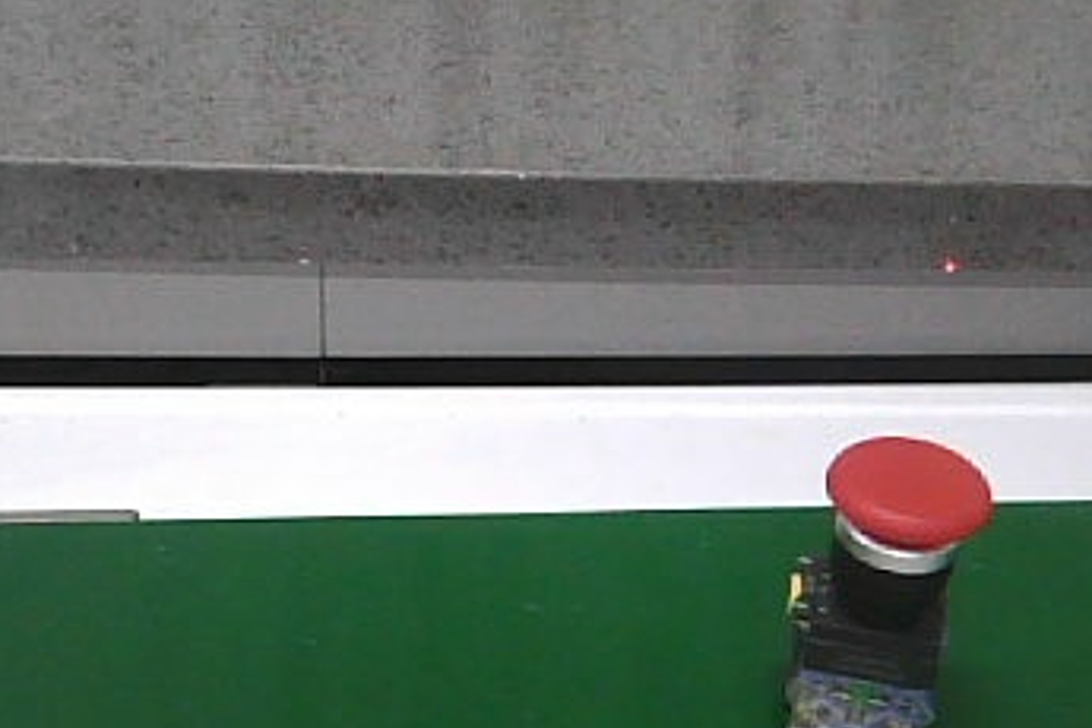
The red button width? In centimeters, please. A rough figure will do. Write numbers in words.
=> Four centimetres.
